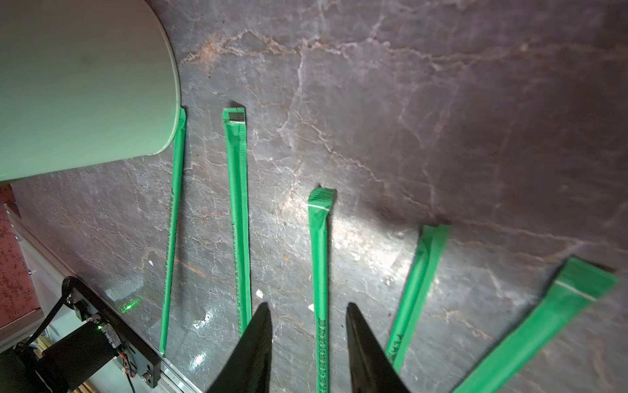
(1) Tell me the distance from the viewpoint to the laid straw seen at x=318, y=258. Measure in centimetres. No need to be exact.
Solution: about 14 centimetres
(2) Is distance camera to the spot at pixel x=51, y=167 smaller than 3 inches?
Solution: no
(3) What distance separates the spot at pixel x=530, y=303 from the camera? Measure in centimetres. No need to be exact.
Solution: about 10 centimetres
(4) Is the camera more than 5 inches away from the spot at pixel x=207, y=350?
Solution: yes
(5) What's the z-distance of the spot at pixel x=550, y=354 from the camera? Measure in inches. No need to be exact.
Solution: about 4 inches
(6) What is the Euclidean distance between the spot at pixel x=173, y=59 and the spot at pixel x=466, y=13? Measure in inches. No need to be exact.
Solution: about 6 inches
